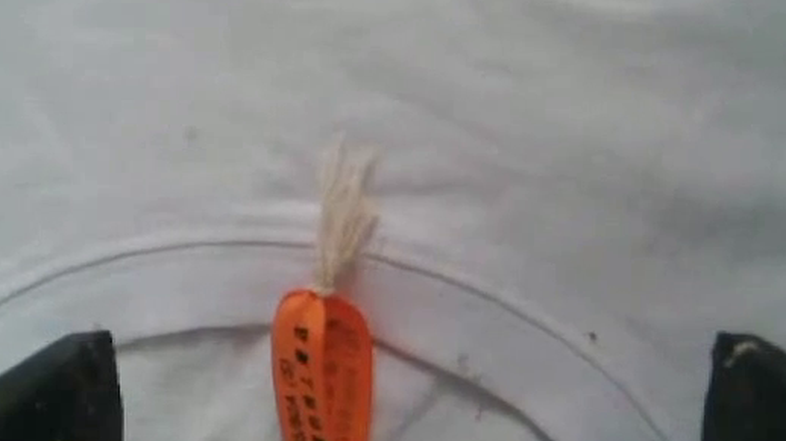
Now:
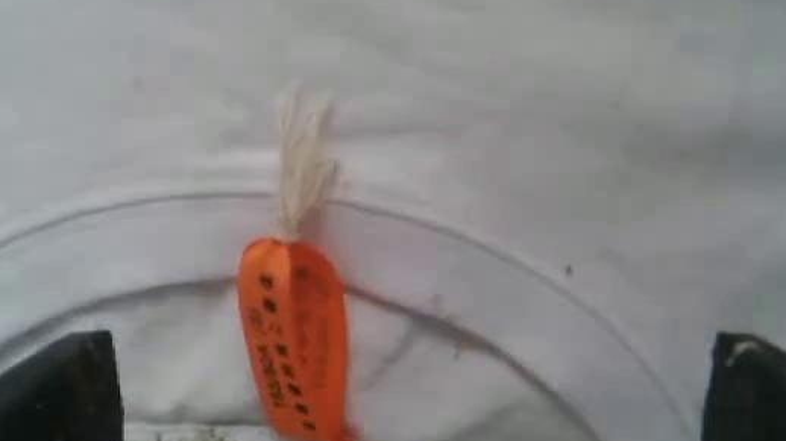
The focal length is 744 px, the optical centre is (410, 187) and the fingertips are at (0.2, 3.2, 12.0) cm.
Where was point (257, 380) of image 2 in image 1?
[282, 429]
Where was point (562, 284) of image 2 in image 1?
[586, 350]
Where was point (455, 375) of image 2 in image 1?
[477, 435]
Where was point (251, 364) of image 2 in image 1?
[277, 413]
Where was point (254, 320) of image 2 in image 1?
[285, 370]
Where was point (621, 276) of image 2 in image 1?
[643, 346]
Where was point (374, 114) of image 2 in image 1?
[414, 171]
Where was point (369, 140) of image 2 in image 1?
[408, 197]
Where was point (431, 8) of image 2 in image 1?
[475, 72]
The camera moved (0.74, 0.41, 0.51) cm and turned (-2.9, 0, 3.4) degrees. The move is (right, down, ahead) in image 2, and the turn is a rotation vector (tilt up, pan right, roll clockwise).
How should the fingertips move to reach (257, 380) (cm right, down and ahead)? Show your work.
Same point in image 1: (282, 429)
Lens distortion: small
With the camera's turn undone = (282, 429) rotated by (2.9, 0, -3.4) degrees = (297, 395)
Shift in x = 297 − 257 = 40 px
Pixels from centre = 297 − 410 = -113 px
Depth = (focal length × move right − pixels from centre × move ahead) ÷ shift = (744 × 0.74 − (-113) × 0.51) ÷ 40 = (550.56 − (-57.63)) ÷ 40 = 608.19 ÷ 40 = 15.2 cm
Right of the camera = (x − centre x) × depth ÷ focal length = (257 − 410) × 15.2 ÷ 744 = -3.1 cm
Down from the camera = (y − centre y) × depth ÷ focal length = (380 − 187) × 15.2 ÷ 744 = 3.9 cm
Offset = (right, down, depth) − fingertips = (-3.1, 3.9, 15.2) − (0.2, 3.2, 12.0) = (-3.3, 0.7, 3.2) cm
If I closed now, would that point be between the fingertips? no
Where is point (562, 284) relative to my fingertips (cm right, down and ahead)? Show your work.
Same point in image 1: (586, 350)
Lens distortion: small
With the camera's turn undone = (586, 350) rotated by (2.9, 0, -3.4) degrees = (593, 300)
Shift in x = 593 − 562 = 31 px
Pixels from centre = 593 − 410 = 183 px
Depth = (focal length × move right − pixels from centre × move ahead) ÷ shift = (744 × 0.74 − 183 × 0.51) ÷ 31 = (550.56 − 93.33) ÷ 31 = 457.23 ÷ 31 = 14.7 cm
Right of the camera = (x − centre x) × depth ÷ focal length = (562 − 410) × 14.7 ÷ 744 = 3.0 cm
Down from the camera = (y − centre y) × depth ÷ focal length = (284 − 187) × 14.7 ÷ 744 = 1.9 cm
Offset = (right, down, depth) − fingertips = (3.0, 1.9, 14.7) − (0.2, 3.2, 12.0) = (2.8, -1.3, 2.7) cm
If I closed now, would that point be between the fingertips? no
